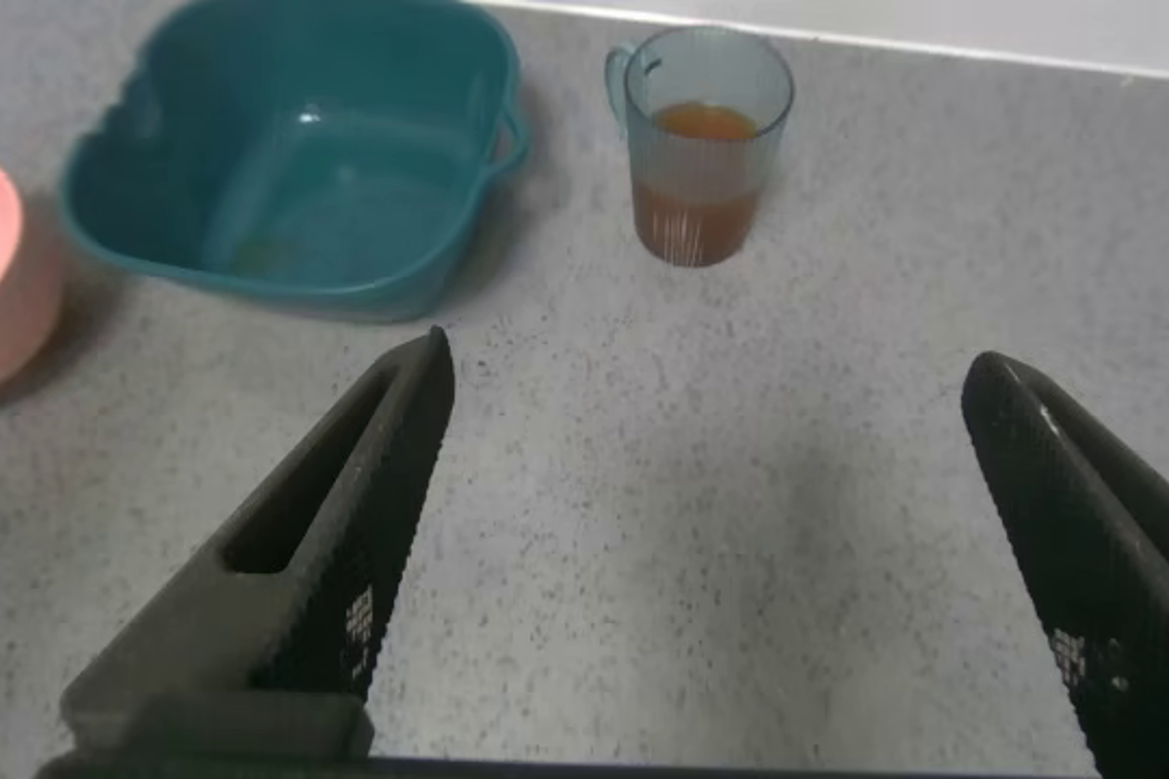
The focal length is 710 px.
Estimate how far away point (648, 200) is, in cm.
38.4
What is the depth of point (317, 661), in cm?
7.5
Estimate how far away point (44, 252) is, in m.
0.356
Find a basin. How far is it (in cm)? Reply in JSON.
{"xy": [306, 150], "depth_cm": 45.3}
